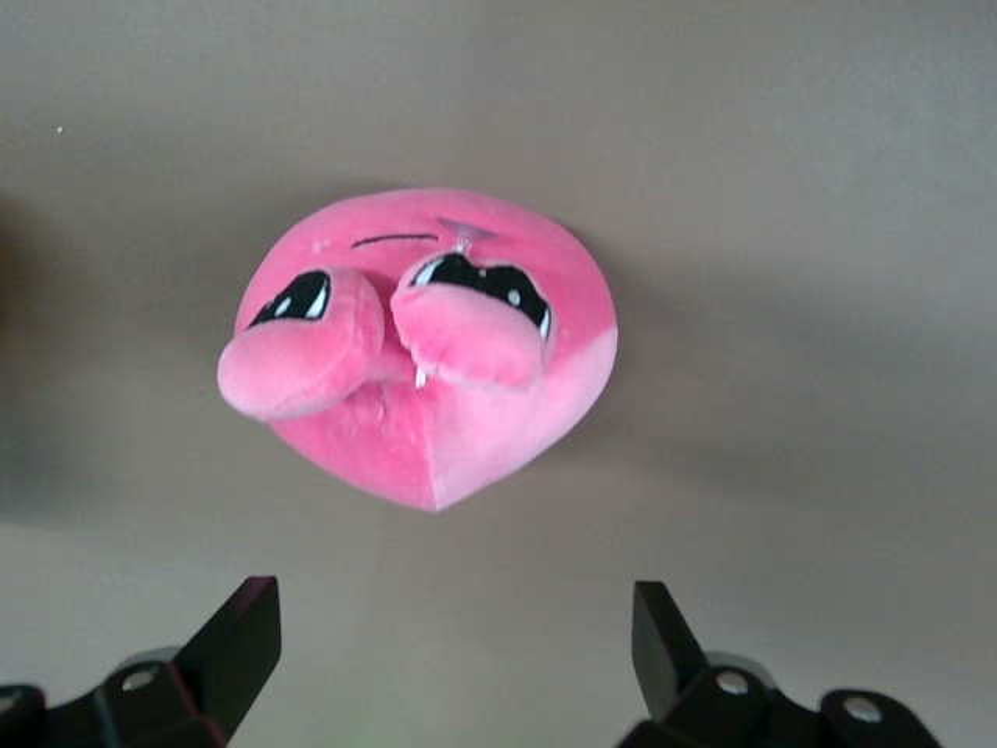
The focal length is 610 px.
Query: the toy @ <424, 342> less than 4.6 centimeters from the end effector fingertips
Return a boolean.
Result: false
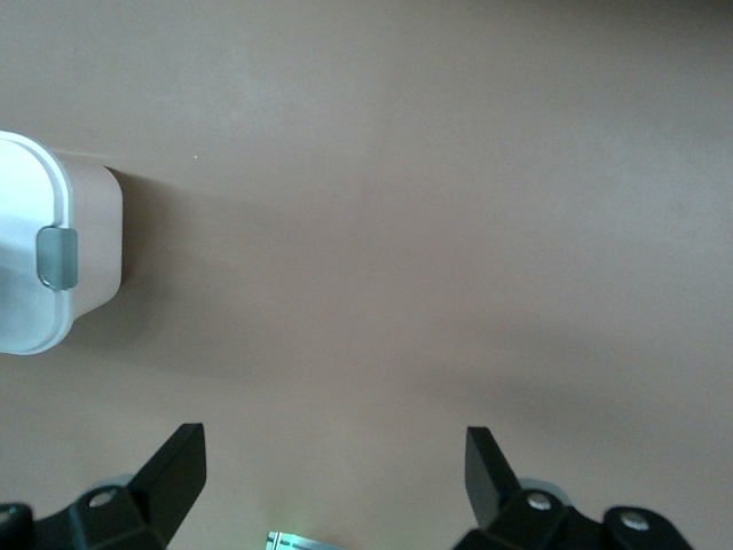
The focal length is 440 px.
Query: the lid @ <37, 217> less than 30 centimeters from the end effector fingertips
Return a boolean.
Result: false
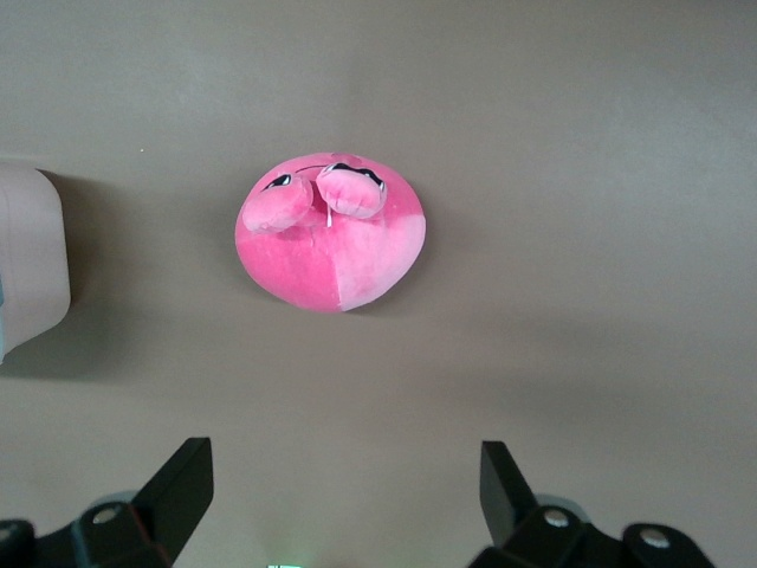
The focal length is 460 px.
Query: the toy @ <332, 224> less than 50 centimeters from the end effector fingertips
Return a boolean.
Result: true
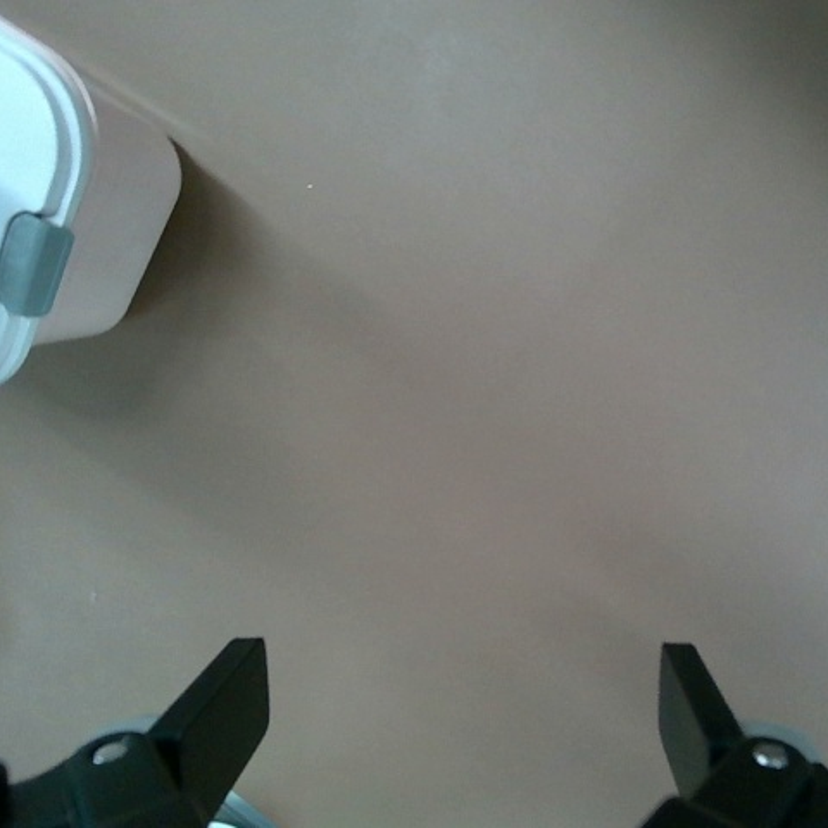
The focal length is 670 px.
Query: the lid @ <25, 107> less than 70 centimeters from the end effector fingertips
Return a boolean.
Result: true
